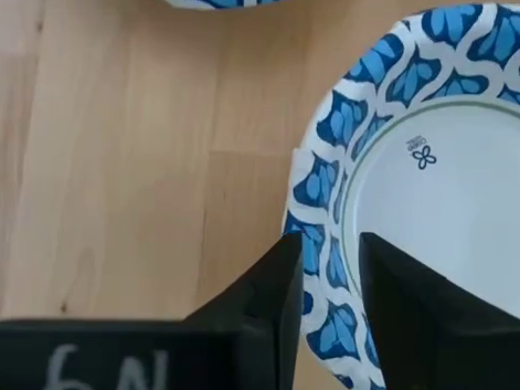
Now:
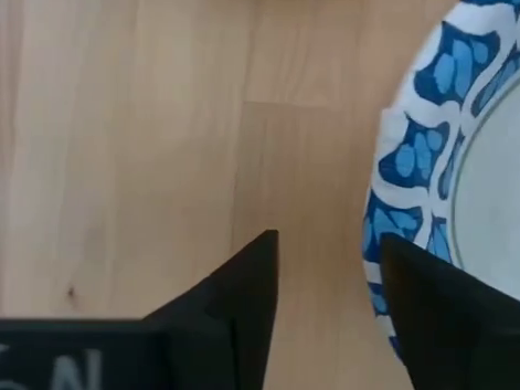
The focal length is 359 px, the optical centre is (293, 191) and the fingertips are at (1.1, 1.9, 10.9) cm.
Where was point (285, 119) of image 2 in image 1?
[242, 164]
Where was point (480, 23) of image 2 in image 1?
[357, 93]
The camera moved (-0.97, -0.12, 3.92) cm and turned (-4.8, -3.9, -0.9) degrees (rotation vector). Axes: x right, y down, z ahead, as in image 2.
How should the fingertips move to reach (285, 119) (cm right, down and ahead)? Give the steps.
Match in image 1: (242, 164)
Lens distortion: small
Without the rotation = (242, 164) rotated by (4.8, 3.9, 0.9) degrees = (267, 133)
Disparity in x = 267 - 285 = -18 px
Pixels from centre = 267 - 293 = -26 px
Depth = (focal length * move right - pixels from centre * move ahead) / disparity = (359 * (-0.97) - (-26) * 3.92) / (-18) = (-348.23 - (-101.92)) / (-18) = -246.31 / (-18) = 13.7 cm
Right of the camera = (x - centre x) * depth / focal length = (285 - 293) * 13.7 / 359 = -0.3 cm
Down from the camera = (y - centre y) * depth / focal length = (119 - 191) * 13.7 / 359 = -2.7 cm
From the fingertips = (right, down, depth) - fingertips = (-0.3, -2.7, 13.7) - (1.1, 1.9, 10.9) = (-1.4, -4.6, 2.8) cm
Between the fingers? no
